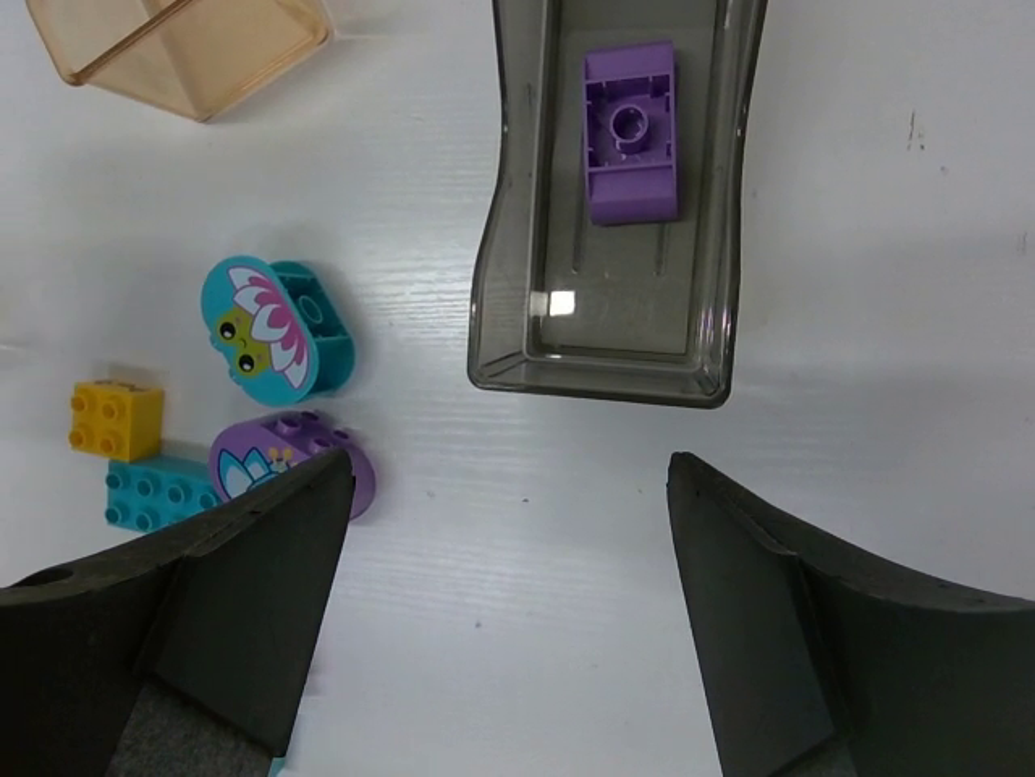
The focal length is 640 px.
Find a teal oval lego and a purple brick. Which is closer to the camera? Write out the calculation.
Teal oval lego: at (282, 339), depth ≈ 24.7 cm
Purple brick: at (631, 80), depth ≈ 21.5 cm
Comparison: 21.5 < 24.7
Closer: purple brick
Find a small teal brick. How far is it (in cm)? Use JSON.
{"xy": [156, 492], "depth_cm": 28.1}
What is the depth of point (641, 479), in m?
0.257
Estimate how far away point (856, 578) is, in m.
0.075
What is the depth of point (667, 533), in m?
0.258
